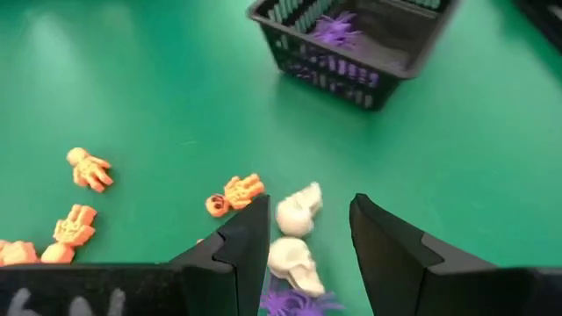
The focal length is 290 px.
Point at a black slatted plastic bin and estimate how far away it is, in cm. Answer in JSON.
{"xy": [362, 73], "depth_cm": 17.8}
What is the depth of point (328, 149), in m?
0.193
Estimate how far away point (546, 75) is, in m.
0.218
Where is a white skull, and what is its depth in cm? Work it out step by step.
Position in the image: (291, 264)
Endpoints: (279, 239), (306, 292)
Span in the image = sqrt((306 - 279)^2 + (292 - 239)^2) = 59 px
Physical span: about 2.9 cm
Depth = focal length * physical span / span in the image = 290 * 2.9 / 59 = 14.3 cm
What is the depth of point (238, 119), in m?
0.211
